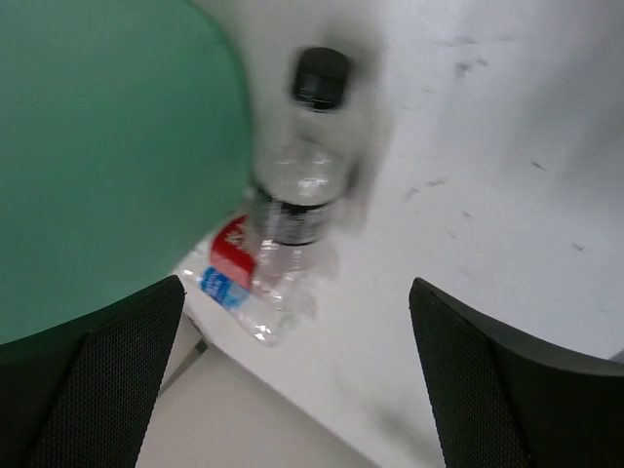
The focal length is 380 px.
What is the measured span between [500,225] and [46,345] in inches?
8.33

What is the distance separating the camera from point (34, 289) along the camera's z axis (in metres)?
0.191

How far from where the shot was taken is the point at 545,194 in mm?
184

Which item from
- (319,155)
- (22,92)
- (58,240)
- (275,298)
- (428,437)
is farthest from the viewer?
(428,437)

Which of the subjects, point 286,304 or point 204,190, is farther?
point 286,304

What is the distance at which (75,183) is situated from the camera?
0.186 m

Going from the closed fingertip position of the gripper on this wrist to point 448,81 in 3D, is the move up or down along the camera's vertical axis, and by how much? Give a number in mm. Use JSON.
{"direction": "up", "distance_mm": 90}

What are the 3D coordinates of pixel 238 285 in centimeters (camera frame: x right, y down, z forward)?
(-7.1, 4.3, 36.6)

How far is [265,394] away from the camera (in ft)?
3.547

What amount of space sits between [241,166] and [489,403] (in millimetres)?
258

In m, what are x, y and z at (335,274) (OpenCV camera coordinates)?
(0.023, 0.033, 0.368)

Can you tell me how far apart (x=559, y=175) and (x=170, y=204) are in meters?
0.221

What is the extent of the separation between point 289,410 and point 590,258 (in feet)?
3.273

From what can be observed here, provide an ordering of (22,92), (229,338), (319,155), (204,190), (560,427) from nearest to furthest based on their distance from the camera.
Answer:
1. (560,427)
2. (22,92)
3. (319,155)
4. (204,190)
5. (229,338)

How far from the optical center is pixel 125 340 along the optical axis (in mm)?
104

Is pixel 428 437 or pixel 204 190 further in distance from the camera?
pixel 428 437

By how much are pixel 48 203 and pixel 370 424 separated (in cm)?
63.2

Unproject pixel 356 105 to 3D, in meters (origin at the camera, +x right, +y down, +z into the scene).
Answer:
(0.025, -0.077, 0.218)

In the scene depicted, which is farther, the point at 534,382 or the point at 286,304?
the point at 286,304

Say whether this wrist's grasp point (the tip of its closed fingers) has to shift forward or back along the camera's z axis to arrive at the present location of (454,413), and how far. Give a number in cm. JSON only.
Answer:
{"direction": "back", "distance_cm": 4.6}

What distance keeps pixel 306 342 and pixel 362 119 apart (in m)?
0.415

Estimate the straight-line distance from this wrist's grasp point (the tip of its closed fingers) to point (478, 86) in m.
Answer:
0.119

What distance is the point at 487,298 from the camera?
259 millimetres

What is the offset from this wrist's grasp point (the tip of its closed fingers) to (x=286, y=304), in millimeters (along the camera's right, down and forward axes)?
(-18, 44, 208)

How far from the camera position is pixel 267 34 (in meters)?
0.221

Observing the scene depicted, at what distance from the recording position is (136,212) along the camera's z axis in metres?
0.228

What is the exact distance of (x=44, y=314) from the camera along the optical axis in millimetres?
203
